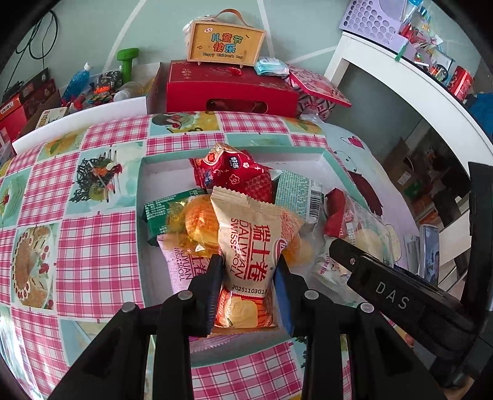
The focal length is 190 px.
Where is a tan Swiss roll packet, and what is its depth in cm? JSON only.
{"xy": [251, 242], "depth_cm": 10.4}
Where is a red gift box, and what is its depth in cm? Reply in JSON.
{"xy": [228, 89], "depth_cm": 36.2}
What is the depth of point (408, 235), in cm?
27.5
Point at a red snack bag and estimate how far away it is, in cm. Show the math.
Location: (234, 175)
Endpoints: (189, 161), (271, 178)
Apparent size = √((271 − 189)² + (178 − 161)²) = 84 px
Actual size ≈ 10.0 cm
Depth = focal length × actual size ÷ apparent size = 190 × 10.0 ÷ 84 = 22.6 cm
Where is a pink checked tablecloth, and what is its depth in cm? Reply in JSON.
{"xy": [92, 246], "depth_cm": 15.9}
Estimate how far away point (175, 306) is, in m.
0.069
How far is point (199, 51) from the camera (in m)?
0.365
